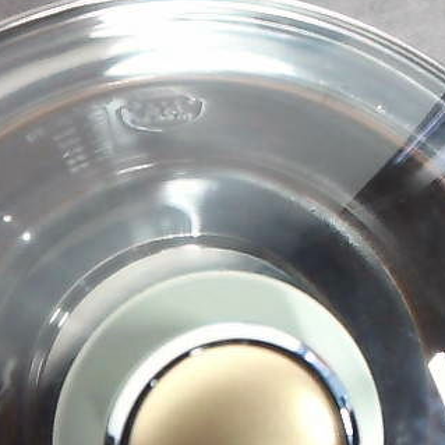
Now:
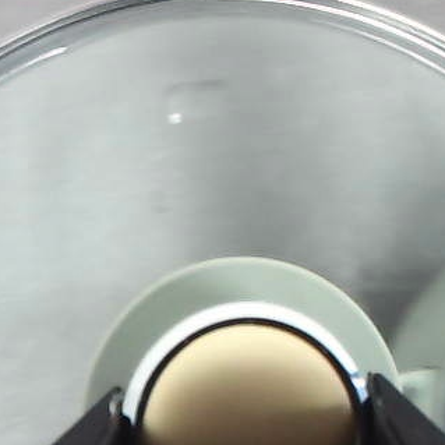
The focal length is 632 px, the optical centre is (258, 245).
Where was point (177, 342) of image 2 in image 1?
moved
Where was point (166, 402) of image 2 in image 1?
moved
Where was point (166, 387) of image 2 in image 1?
moved
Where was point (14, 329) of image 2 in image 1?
out of view
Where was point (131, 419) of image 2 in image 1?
on the gripper
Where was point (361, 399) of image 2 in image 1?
on the gripper
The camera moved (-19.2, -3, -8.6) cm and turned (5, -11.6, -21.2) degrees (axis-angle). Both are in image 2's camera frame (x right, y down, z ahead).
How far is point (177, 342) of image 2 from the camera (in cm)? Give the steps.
Match in image 1: it moved, so can't triangulate
Estimated depth ~ 10.9 cm
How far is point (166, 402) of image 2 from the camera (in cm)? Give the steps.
Match in image 1: it moved, so can't triangulate
Estimated depth ~ 10.7 cm
